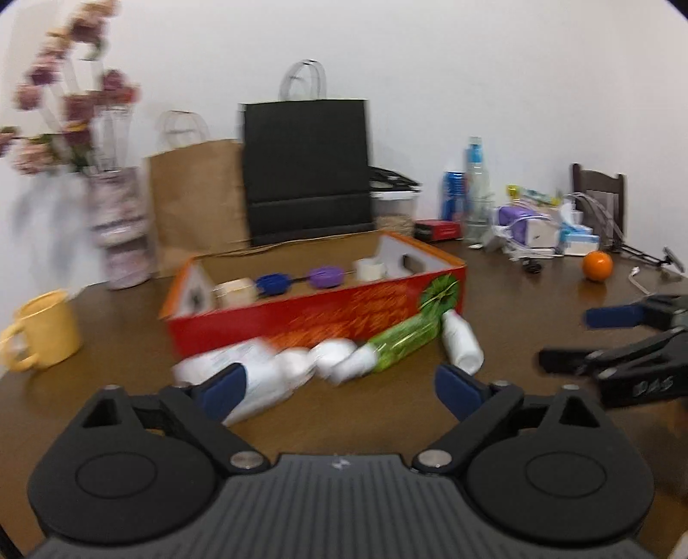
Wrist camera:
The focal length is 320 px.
Which edge of the image, left or right, should be trimmed inward to remove the white pill bottle located at (254,370) while keeping the white spray bottle located at (462,344)?
=> left
Suppose a robot labels objects in order along a horizontal pass, and the white pill bottle located at (254,370) gets a later label than the green spray bottle located at (402,340). Did it start at the left or right?
=> right
Would a gripper entering from the left border of the photo reach the white spray bottle located at (462,344) sooner than one entering from the right border?
=> no
